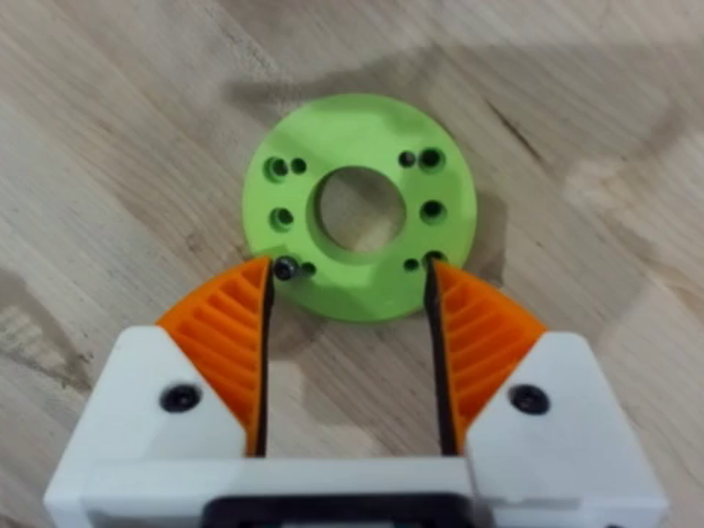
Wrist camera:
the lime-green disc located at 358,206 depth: 8.6in
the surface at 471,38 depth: 7.8in
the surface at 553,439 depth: 5.0in
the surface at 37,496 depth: 11.1in
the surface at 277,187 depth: 8.5in
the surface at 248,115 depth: 8.4in
